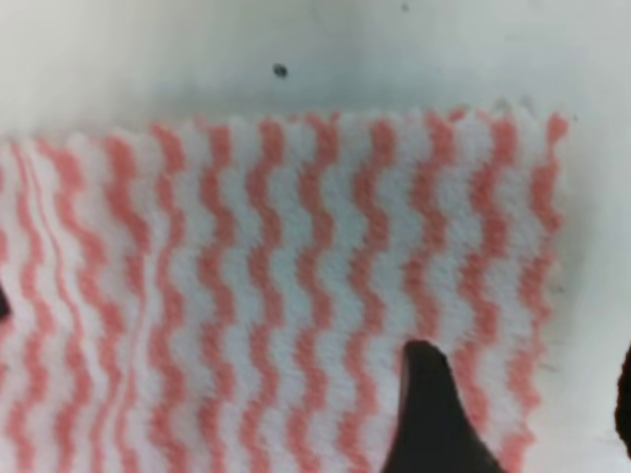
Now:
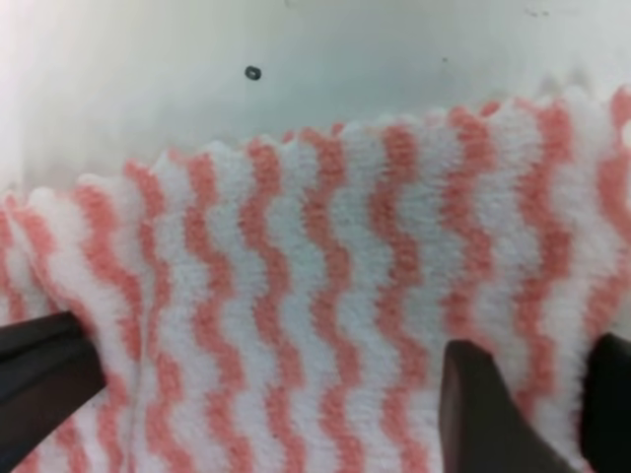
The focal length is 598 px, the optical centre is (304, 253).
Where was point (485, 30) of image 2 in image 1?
[459, 57]
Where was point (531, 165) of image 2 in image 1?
[483, 164]
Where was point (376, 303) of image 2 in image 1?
[350, 262]
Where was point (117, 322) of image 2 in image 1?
[126, 270]
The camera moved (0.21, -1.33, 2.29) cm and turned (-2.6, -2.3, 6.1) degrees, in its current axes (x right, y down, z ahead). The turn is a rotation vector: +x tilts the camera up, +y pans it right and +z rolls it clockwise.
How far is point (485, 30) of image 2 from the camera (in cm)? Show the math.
In image 1: (459, 57)
Lens distortion: small
Without the rotation = (459, 57) rotated by (2.6, 2.3, -6.1) degrees = (464, 7)
Shift in y = 7 - 30 = -23 px
Pixels from centre = 7 - 253 = -246 px
Depth = (focal length * move down - pixels from centre * move ahead) / shift = (598 * (-1.33) - (-246) * 2.29) / (-23) = (-795.34 - (-563.34)) / (-23) = -232 / (-23) = 10.1 cm
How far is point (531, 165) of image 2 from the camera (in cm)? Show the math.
In image 1: (483, 164)
Lens distortion: small
Without the rotation = (483, 164) rotated by (2.6, 2.3, -6.1) degrees = (499, 115)
Shift in y = 115 - 165 = -50 px
Pixels from centre = 115 - 253 = -138 px
Depth = (focal length * move down - pixels from centre * move ahead) / shift = (598 * (-1.33) - (-138) * 2.29) / (-50) = (-795.34 - (-316.02)) / (-50) = -479.32 / (-50) = 9.6 cm
